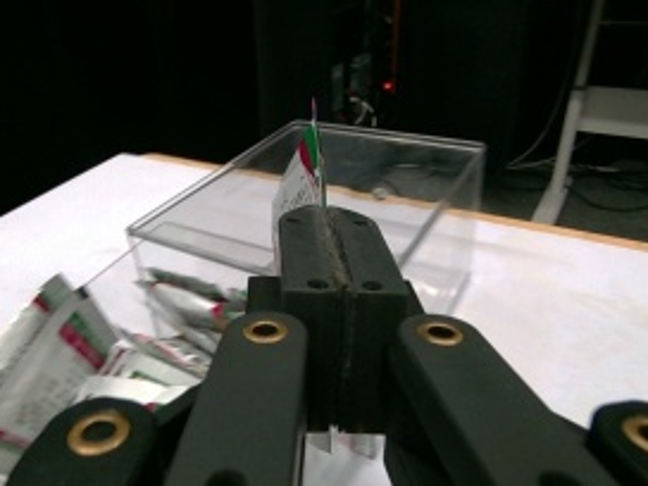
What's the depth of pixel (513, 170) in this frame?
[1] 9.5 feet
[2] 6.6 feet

[2] 6.6 feet

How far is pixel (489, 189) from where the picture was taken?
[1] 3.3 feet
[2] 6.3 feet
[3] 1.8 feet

[2] 6.3 feet

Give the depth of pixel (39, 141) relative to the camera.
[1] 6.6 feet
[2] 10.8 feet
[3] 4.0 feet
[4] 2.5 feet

[3] 4.0 feet

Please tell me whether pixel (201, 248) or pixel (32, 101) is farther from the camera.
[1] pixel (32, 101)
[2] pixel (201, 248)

[1] pixel (32, 101)

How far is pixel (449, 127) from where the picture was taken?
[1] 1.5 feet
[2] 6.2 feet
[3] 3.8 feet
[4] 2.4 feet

[2] 6.2 feet

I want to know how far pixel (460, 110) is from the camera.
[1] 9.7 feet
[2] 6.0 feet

[2] 6.0 feet

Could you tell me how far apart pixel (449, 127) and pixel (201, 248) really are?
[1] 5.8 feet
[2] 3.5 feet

[1] 5.8 feet

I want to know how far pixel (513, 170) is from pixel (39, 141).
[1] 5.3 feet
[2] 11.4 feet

[1] 5.3 feet

